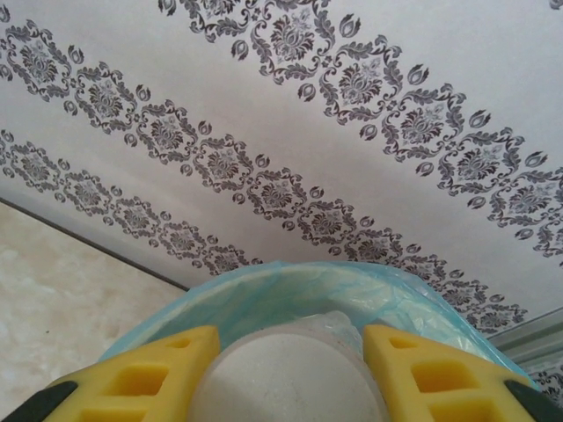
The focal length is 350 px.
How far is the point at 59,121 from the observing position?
13.11 inches

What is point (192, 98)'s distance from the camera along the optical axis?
0.291m

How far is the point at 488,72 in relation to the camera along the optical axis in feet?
0.776

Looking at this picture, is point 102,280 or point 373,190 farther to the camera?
point 102,280

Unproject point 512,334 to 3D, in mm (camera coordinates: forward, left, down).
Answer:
(402, -271, 141)

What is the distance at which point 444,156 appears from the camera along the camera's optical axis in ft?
0.930

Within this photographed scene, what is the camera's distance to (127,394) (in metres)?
0.072

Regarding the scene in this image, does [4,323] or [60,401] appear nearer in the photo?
[60,401]

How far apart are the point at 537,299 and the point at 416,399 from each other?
402 mm

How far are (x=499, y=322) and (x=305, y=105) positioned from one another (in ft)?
1.136

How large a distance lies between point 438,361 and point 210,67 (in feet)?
0.864

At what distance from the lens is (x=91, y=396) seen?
0.063 m

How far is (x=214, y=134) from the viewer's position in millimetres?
311

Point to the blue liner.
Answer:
(265, 300)

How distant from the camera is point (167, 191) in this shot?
368 mm

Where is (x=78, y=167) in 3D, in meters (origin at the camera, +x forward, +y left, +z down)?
(0.369, 0.218, -0.051)

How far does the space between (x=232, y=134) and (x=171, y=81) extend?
0.066m

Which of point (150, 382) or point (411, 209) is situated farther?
point (411, 209)

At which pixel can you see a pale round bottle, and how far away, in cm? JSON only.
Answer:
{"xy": [286, 396], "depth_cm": 7.0}
